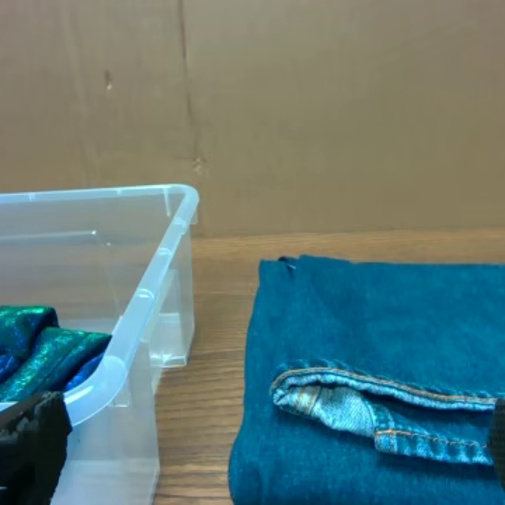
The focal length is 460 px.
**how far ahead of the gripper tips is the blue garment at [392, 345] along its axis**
202 millimeters

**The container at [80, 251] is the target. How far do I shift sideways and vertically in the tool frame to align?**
188 millimeters to the left; 108 millimeters down

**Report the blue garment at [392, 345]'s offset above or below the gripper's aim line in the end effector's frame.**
129 millimeters down

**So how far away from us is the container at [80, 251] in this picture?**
428 millimeters

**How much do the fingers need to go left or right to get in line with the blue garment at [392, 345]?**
82 millimeters to the right

